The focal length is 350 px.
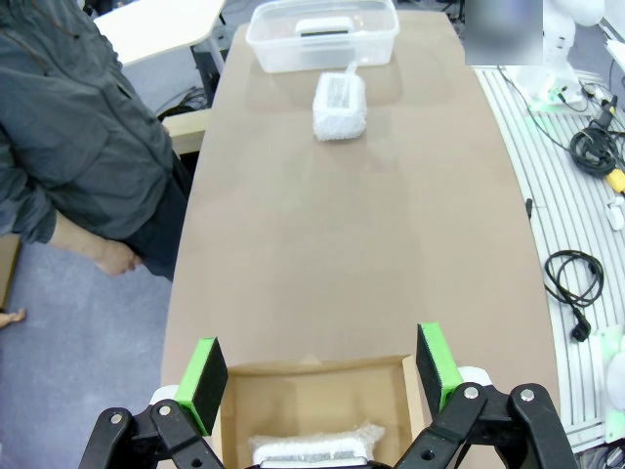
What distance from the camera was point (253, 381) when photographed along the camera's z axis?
0.47m

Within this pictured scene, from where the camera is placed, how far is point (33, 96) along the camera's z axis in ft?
1.35

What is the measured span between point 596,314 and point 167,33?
54.66 inches

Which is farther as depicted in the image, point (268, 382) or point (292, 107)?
point (292, 107)

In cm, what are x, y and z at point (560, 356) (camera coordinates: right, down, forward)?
(46.6, 22.1, 53.8)

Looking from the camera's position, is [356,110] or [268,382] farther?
[356,110]

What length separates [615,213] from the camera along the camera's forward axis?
0.61 metres

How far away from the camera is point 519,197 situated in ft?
1.79

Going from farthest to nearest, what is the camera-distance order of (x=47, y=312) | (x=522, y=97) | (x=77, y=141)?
(x=47, y=312) → (x=522, y=97) → (x=77, y=141)

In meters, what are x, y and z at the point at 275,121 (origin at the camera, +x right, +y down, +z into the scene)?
(-0.079, -0.237, 0.683)

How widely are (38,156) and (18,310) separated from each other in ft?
6.23

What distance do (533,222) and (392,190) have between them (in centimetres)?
35.1

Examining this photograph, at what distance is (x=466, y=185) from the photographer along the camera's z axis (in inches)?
22.38

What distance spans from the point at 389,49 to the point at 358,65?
0.279 ft

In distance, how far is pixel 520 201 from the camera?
1.781 ft

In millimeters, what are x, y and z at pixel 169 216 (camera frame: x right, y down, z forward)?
(-344, -56, 788)

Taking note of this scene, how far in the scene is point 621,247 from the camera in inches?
23.79

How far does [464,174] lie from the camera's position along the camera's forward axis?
57.9 cm

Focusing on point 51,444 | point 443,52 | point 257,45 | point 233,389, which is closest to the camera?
point 233,389

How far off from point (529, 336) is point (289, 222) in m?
0.42

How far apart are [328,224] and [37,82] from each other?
1.822 feet

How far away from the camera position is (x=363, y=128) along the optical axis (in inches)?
24.23

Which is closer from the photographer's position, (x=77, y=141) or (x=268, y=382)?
(x=268, y=382)
